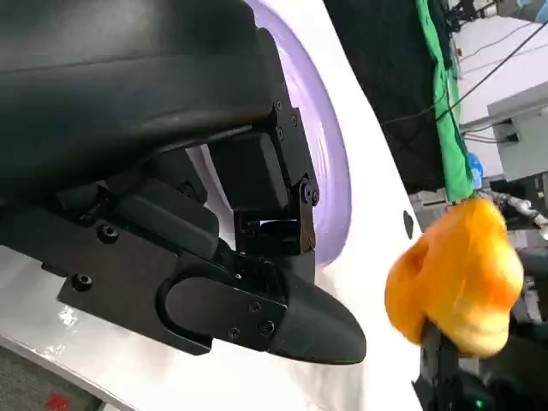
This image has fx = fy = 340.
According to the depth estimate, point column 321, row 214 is 297 mm from the camera.
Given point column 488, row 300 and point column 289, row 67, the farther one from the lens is point column 289, row 67.
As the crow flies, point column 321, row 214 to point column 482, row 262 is 164 mm.
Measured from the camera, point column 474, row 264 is 143 mm away.
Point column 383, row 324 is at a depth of 416 mm.
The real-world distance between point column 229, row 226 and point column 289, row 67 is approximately 178 mm.
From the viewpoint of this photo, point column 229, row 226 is 194 mm away.
